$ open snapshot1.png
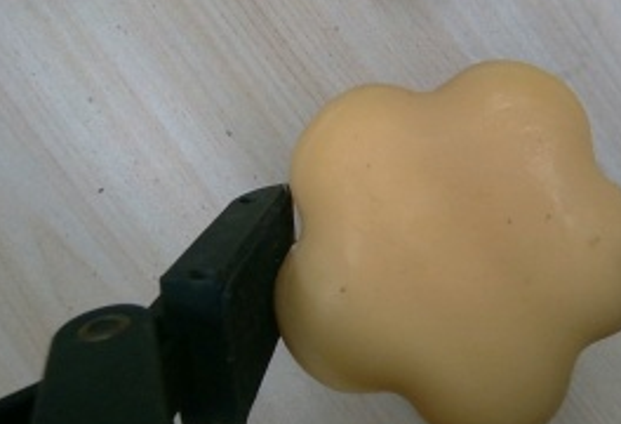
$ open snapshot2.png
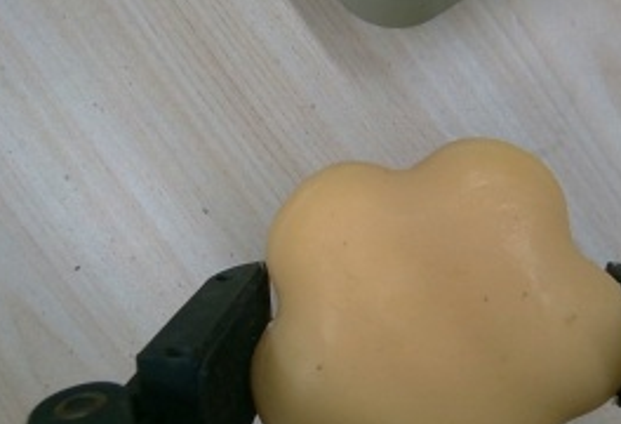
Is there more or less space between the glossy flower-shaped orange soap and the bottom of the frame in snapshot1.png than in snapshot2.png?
more

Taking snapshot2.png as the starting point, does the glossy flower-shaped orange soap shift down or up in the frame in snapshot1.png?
up

